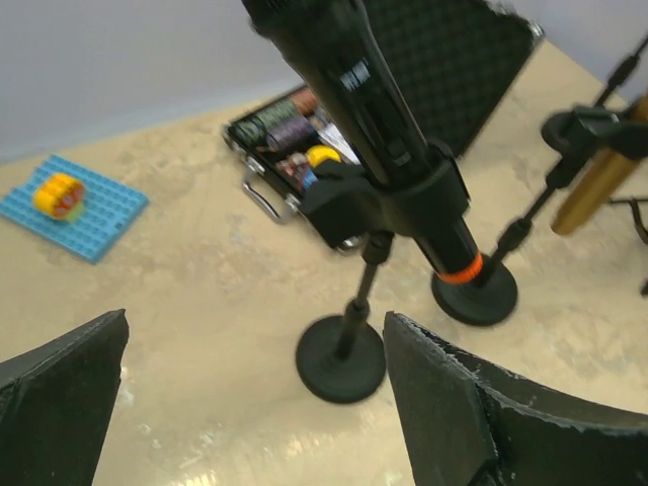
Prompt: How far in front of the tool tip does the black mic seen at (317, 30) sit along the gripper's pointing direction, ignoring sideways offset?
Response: 4.4 in

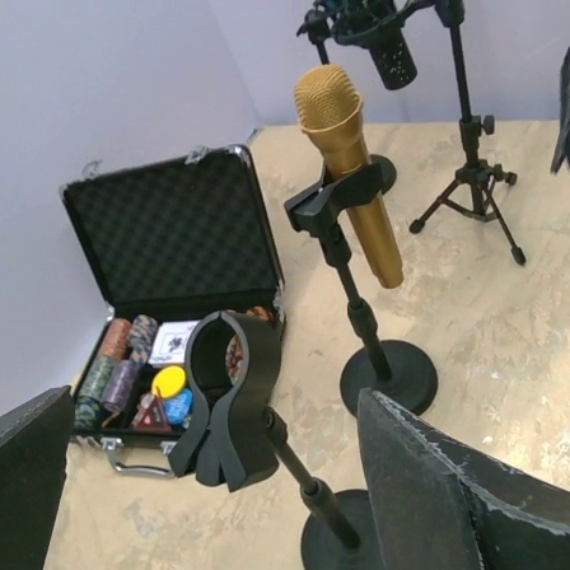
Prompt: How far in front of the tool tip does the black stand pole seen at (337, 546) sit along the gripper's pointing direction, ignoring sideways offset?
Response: 4.0 in

